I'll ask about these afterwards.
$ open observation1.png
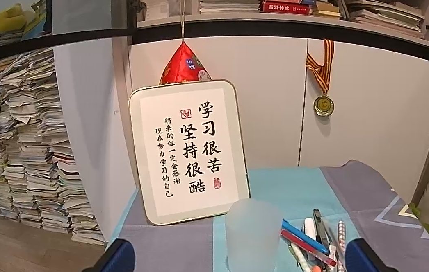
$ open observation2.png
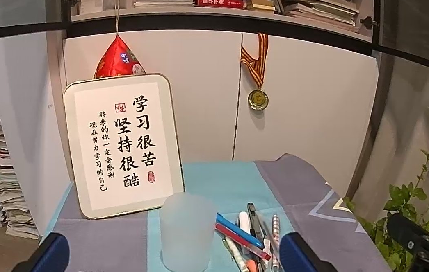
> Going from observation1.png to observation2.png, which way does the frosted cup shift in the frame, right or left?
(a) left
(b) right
a
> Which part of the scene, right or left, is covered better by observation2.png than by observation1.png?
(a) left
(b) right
b
